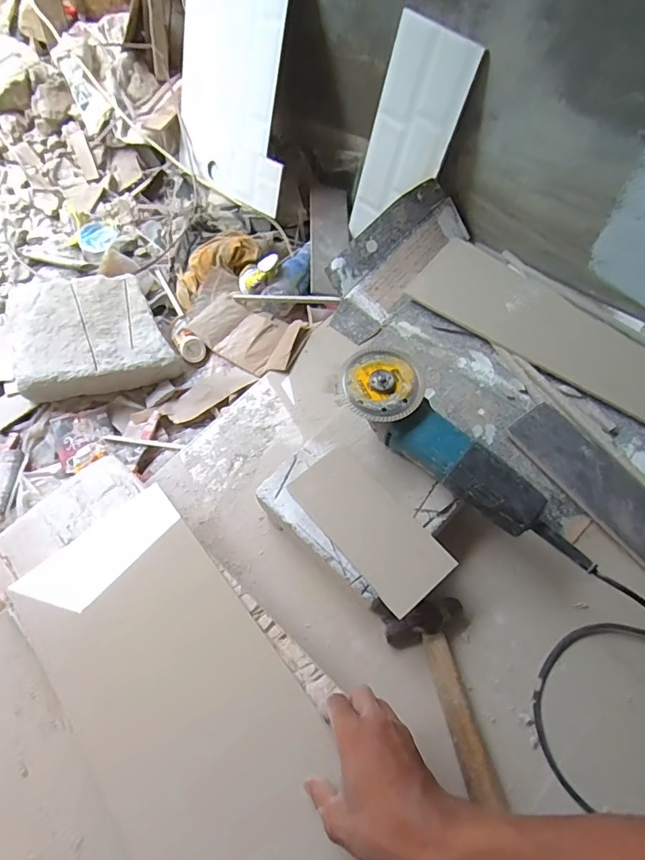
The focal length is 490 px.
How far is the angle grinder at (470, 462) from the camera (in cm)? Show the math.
Endpoints: (368, 350), (593, 574)
Real span ≈ 35.3 cm
Span in pixels = √((593 − 368)² + (574 − 350)²) = 317 px
Distance = focal length × real span / span in pixels = 490 × 35.3 / 317 = 54.6 cm
